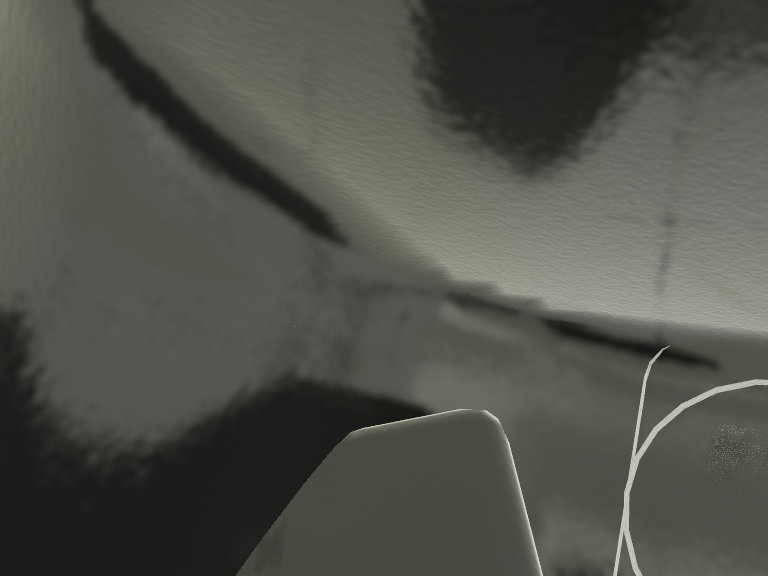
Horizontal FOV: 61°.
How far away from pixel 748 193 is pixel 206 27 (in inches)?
1.04

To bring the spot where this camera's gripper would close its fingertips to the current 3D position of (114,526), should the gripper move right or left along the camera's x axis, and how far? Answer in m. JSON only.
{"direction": "left", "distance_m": 0.018}

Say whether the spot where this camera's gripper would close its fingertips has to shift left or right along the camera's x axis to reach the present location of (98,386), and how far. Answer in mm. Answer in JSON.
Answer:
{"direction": "left", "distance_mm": 18}

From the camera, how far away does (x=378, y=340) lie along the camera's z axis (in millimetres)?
59

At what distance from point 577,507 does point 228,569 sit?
0.106 feet

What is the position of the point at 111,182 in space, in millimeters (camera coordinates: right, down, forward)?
(-14, -6, 34)

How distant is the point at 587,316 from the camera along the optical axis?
0.201 ft

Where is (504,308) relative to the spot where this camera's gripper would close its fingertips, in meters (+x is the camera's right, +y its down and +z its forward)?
(0.009, 0.002, -0.094)

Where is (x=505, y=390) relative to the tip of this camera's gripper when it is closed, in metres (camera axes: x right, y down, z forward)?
(0.009, 0.009, -0.095)

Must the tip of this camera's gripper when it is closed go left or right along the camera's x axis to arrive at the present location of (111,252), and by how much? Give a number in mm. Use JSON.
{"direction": "left", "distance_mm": 17}

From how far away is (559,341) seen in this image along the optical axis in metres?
0.065

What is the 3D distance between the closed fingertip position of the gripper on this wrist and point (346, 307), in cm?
10.3

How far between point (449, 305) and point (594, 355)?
1.5cm

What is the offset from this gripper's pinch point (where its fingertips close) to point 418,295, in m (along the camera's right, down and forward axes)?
(0.001, 0.000, -0.097)

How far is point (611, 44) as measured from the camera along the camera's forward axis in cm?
2.3

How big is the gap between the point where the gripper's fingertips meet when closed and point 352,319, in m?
0.102

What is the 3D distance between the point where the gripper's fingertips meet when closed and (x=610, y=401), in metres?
0.098
